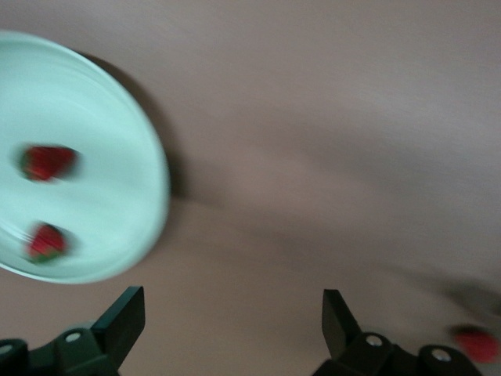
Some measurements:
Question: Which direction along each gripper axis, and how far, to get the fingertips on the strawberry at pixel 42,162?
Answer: 151 mm left; 78 mm up; 73 mm forward

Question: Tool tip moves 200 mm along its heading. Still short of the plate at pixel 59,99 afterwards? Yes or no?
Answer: No

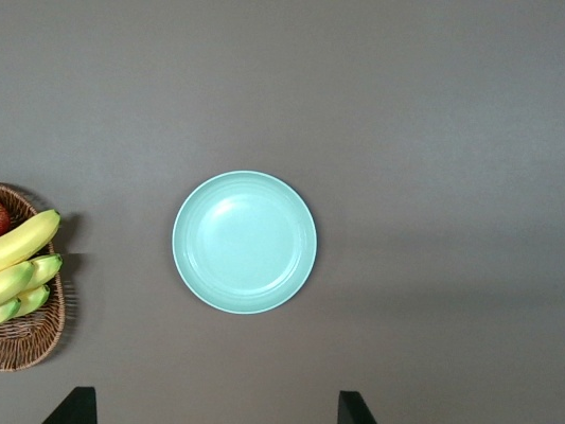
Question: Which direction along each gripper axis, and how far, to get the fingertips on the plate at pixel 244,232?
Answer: 10 mm right; 62 mm up; 423 mm forward

